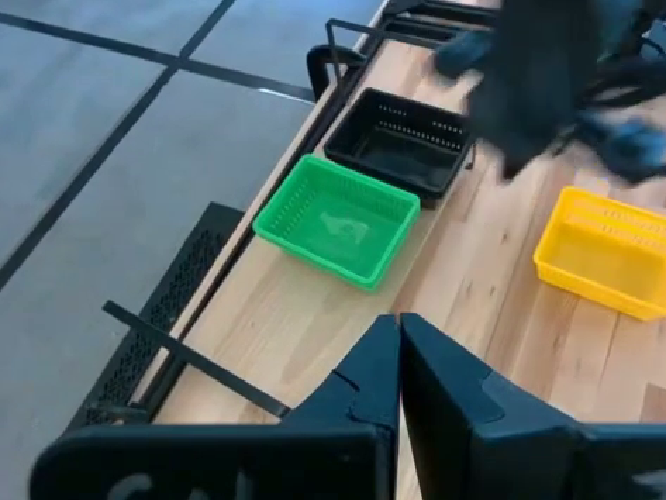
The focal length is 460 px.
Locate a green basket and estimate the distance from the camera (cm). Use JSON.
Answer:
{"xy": [337, 221], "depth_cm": 56.9}

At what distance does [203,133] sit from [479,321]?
67.32 inches

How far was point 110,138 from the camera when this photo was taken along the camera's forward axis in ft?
6.737

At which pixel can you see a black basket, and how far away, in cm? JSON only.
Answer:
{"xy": [400, 135], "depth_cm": 61.1}

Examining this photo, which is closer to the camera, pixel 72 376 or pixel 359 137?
pixel 359 137

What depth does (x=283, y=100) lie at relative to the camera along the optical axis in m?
1.979

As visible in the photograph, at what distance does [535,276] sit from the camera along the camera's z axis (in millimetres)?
542

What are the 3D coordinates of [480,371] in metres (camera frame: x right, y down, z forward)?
(0.024, 0.020, 0.073)

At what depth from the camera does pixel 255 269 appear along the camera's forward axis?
569 mm

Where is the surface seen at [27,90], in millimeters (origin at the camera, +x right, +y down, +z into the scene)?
(-1519, -793, 2331)

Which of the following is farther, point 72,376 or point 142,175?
point 142,175

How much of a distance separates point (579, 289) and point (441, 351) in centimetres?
49.9

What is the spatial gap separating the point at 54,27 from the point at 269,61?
1.364 meters

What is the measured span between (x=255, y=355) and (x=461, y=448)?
1.564 feet

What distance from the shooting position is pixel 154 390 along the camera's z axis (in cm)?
54.7

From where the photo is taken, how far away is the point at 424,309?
21.64 inches

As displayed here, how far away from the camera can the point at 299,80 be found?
6.639 ft

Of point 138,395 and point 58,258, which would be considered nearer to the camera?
point 138,395

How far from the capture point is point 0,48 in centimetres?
255.4
